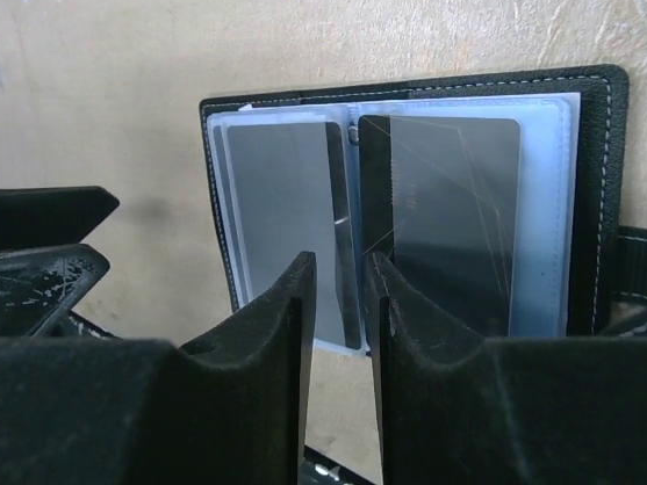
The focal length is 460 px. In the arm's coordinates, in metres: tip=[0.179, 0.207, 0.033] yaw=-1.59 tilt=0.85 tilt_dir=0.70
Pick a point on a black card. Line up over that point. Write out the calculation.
Black card: at (438, 176)
Spot straight below the gripper: (359, 251)
Gap right in the image ≈ 0.028 m
Gap up in the image ≈ 0.030 m
Image right, in the arm's axes = (cos(yaw), sin(yaw)) = (cos(-1.59), sin(-1.59)) = (-0.019, -1.000)
Image up, in the arm's axes = (-sin(yaw), cos(yaw)) = (1.000, -0.019)
Move = gap right × image right + gap up × image up = 0.028 × (-0.019, -1.000) + 0.030 × (1.000, -0.019) = (0.029, -0.029) m
Target = tip + move = (0.179, 0.207) + (0.029, -0.029) = (0.208, 0.178) m
Length of the move = √(0.029² + (-0.029)²) = 0.041 m
Lined up to begin with (within 0.02 m)? 0.041 ≥ 0.02, so no
